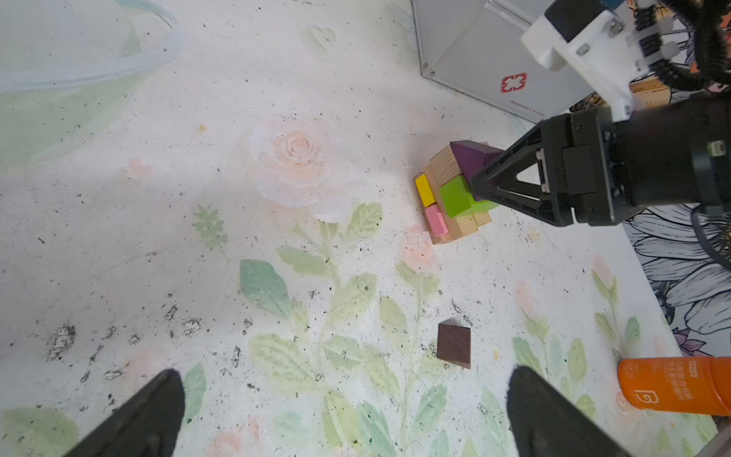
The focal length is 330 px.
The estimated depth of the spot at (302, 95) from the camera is 33.9 cm.
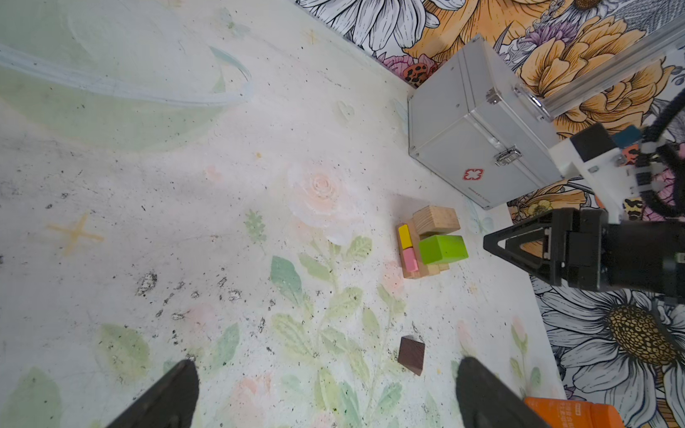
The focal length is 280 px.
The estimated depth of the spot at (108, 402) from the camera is 18.0 cm.
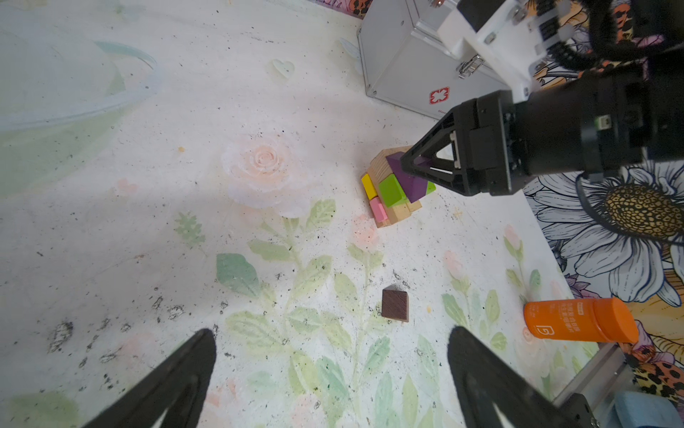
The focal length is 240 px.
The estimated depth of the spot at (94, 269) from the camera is 19.3 cm.
